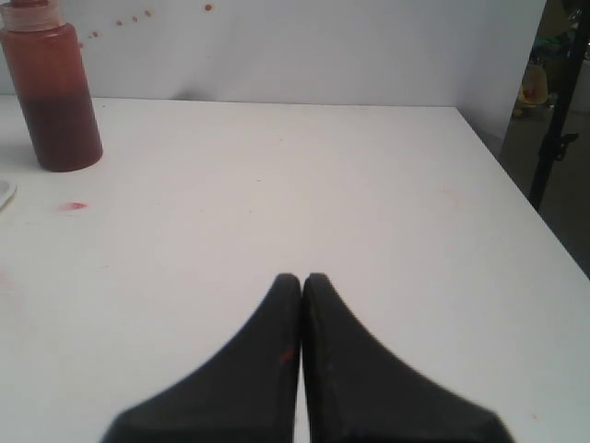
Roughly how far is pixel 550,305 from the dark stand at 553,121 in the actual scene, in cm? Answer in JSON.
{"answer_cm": 47}
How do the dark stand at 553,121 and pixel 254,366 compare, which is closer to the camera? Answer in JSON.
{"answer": "pixel 254,366"}
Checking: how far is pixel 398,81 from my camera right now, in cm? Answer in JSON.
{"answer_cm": 68}
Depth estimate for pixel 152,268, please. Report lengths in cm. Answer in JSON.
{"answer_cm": 38}
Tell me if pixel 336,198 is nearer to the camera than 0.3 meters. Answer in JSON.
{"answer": false}
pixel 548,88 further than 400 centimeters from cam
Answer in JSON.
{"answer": false}
